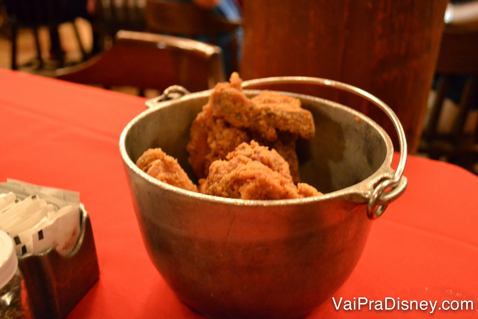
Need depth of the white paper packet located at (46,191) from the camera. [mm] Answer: 397mm
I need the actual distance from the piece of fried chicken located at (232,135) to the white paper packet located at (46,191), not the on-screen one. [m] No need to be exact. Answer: 0.15m
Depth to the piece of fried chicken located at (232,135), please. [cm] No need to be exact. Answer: 43cm
